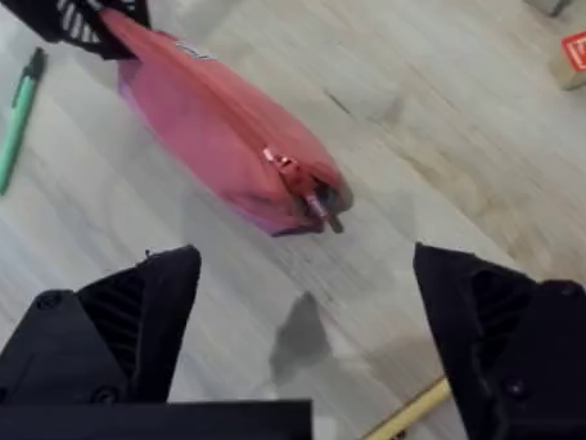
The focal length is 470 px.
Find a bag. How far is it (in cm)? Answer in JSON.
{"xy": [235, 137], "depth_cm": 32.3}
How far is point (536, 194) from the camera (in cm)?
36.7
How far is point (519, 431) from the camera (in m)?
0.098
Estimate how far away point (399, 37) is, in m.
0.408
